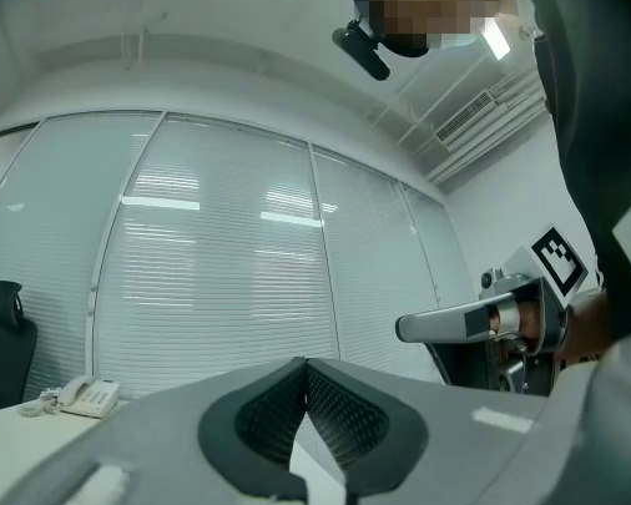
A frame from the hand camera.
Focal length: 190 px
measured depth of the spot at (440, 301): 1.51 metres
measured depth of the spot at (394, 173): 1.93 metres
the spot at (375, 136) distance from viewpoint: 2.14 metres
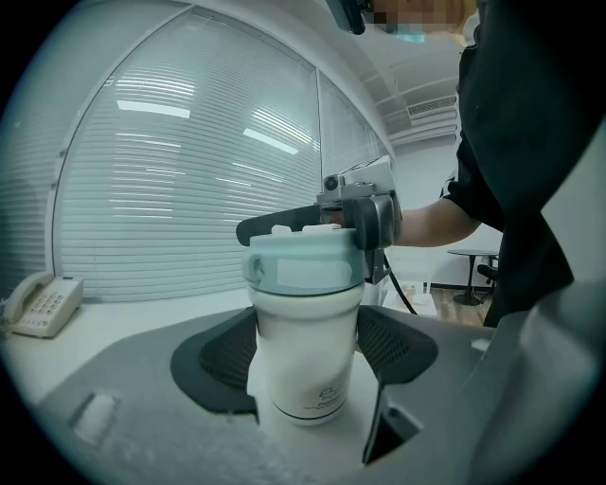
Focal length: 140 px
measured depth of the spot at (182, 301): 0.34 metres
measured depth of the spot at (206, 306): 0.37 metres
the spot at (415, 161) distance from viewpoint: 2.09 metres
